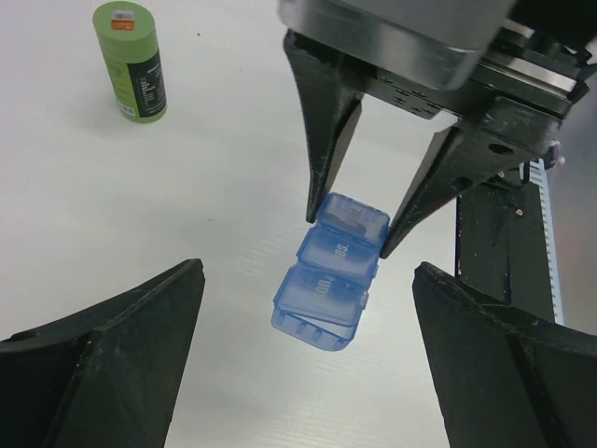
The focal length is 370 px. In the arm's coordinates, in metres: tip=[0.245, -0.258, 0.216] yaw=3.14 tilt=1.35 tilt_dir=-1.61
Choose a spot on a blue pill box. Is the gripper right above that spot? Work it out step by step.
Blue pill box: at (328, 249)
Where the gripper would land: (297, 287)
Error right in the image ≈ 0.017 m
Error up in the image ≈ 0.022 m
Image right, in the arm's axes = (cos(yaw), sin(yaw)) = (cos(3.14), sin(3.14)) = (-1.000, 0.002)
Image up, in the arm's axes = (-sin(yaw), cos(yaw)) = (-0.002, -1.000)
Move = error right * image right + error up * image up = 0.017 * (-1.000, 0.002) + 0.022 * (-0.002, -1.000) = (-0.017, -0.022) m
Goal = tip + move = (0.245, -0.258) + (-0.017, -0.022) = (0.228, -0.280) m
Length of the move = sqrt((-0.017)^2 + (-0.022)^2) = 0.028 m
Lined up (within 0.02 m)? 0.028 >= 0.02, so no
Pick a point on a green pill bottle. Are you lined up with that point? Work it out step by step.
Green pill bottle: at (123, 23)
Where the gripper would land: (297, 287)
Error right in the image ≈ -0.145 m
Error up in the image ≈ 0.244 m
Image right, in the arm's axes = (cos(yaw), sin(yaw)) = (cos(3.14), sin(3.14)) = (-1.000, 0.002)
Image up, in the arm's axes = (-sin(yaw), cos(yaw)) = (-0.002, -1.000)
Move = error right * image right + error up * image up = -0.145 * (-1.000, 0.002) + 0.244 * (-0.002, -1.000) = (0.145, -0.244) m
Goal = tip + move = (0.245, -0.258) + (0.145, -0.244) = (0.390, -0.502) m
Length of the move = sqrt(0.145^2 + (-0.244)^2) = 0.284 m
Lined up (within 0.02 m)? 0.284 >= 0.02, so no
